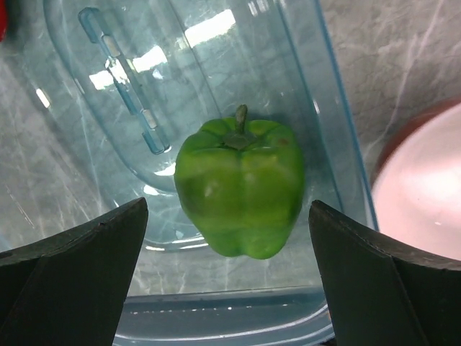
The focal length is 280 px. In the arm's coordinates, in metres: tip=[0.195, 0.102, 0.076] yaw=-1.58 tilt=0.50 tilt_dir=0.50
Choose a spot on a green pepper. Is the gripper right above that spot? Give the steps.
Green pepper: at (239, 174)
Where the gripper would land: (225, 206)
Gap right in the image ≈ 0.007 m
Gap up in the image ≈ 0.018 m
Image right, in the arm's axes = (cos(yaw), sin(yaw)) = (cos(-1.58), sin(-1.58)) = (-0.009, -1.000)
Image up, in the arm's axes = (-sin(yaw), cos(yaw)) = (1.000, -0.009)
Move = gap right × image right + gap up × image up = 0.007 × (-0.009, -1.000) + 0.018 × (1.000, -0.009) = (0.018, -0.007) m
Goal = tip + move = (0.195, 0.102) + (0.018, -0.007) = (0.213, 0.095) m
Distance to move = √(0.018² + (-0.007)²) = 0.019 m
Lined up (within 0.02 m)? 0.019 < 0.02, so yes
